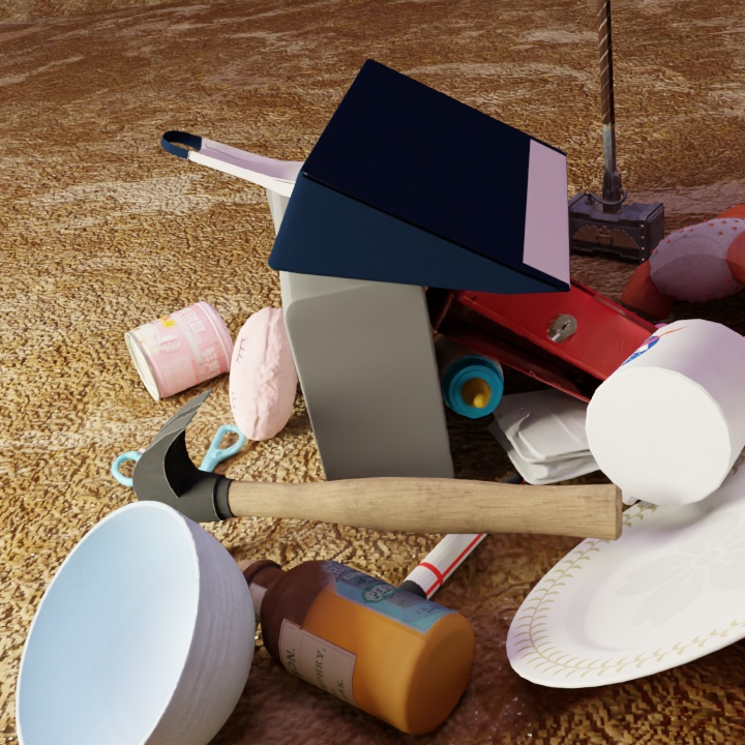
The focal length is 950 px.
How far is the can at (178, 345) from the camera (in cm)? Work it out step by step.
Edges: (135, 369), (228, 329)
Physical size across the view: about 8.9 cm
Size in the image = sqrt((228 - 135)^2 + (369 - 329)^2) = 101 px
Distance from the camera = focal length * physical size / size in the image = 950 * 8.9 / 101 = 83.7 cm
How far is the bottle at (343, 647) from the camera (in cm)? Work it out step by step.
Edges: (241, 567), (468, 681)
Physical size across the view: about 14.6 cm
Size in the image = sqrt((468 - 241)^2 + (681 - 567)^2) = 254 px
Distance from the camera = focal length * physical size / size in the image = 950 * 14.6 / 254 = 54.6 cm
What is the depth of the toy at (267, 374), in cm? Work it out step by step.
Edges: (264, 307), (264, 441)
Physical size across the view: about 10.9 cm
Size in the image = 441 - 307 = 134 px
Distance from the camera = focal length * physical size / size in the image = 950 * 10.9 / 134 = 77.3 cm
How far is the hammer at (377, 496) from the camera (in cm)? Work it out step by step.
Edges: (155, 434), (615, 539)
Physical size across the view: about 29.4 cm
Size in the image = sqrt((615 - 155)^2 + (539 - 434)^2) = 472 px
Distance from the camera = focal length * physical size / size in the image = 950 * 29.4 / 472 = 59.2 cm
